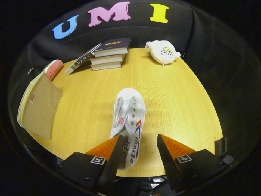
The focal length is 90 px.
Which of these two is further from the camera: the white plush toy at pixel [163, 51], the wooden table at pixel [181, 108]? The white plush toy is the farther one.
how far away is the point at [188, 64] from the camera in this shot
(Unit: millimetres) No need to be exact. Depth: 735 millimeters.
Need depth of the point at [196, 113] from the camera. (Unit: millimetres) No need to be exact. The camera is 226 millimeters from the point at [196, 113].
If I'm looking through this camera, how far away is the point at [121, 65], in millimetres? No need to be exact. Estimated at 421 millimeters.
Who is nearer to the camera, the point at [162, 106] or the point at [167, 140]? The point at [167, 140].
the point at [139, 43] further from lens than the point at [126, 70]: Yes.
